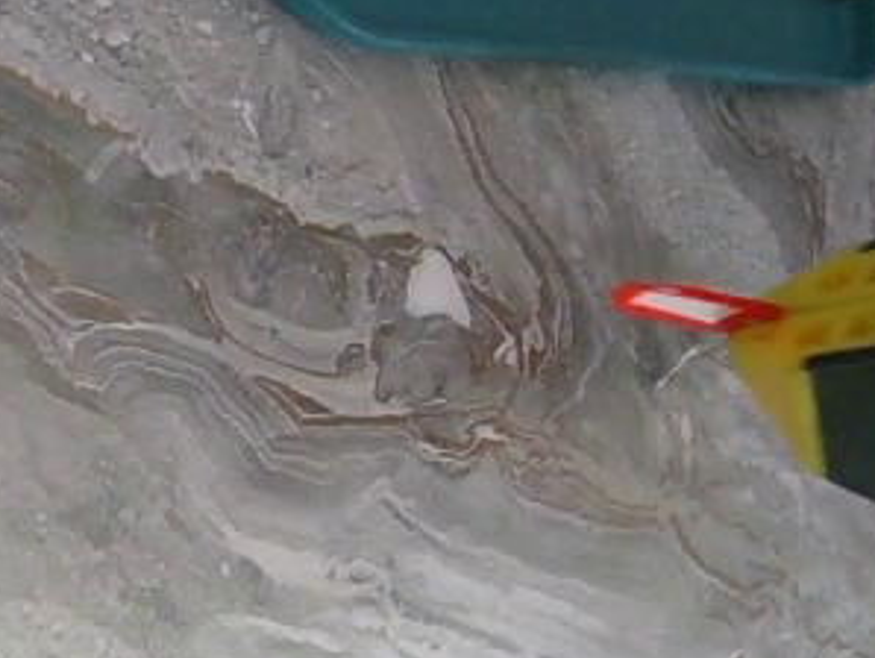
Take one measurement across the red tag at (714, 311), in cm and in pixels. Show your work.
Actual size ≈ 3.9 cm
Edge pixels: (615, 292), (770, 322)
Size in the image = √((770 - 615)² + (322 - 292)²) = 158 px
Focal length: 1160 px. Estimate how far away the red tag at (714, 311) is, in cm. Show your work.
Depth = focal length × actual size / size in the image = 1160 × 3.9 / 158 = 28.6 cm
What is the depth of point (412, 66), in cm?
28.3
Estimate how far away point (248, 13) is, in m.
0.252
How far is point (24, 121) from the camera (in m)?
0.214
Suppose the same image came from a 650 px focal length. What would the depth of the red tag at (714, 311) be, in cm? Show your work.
Depth = focal length × actual size / size in the image = 650 × 3.9 / 158 = 16.0 cm
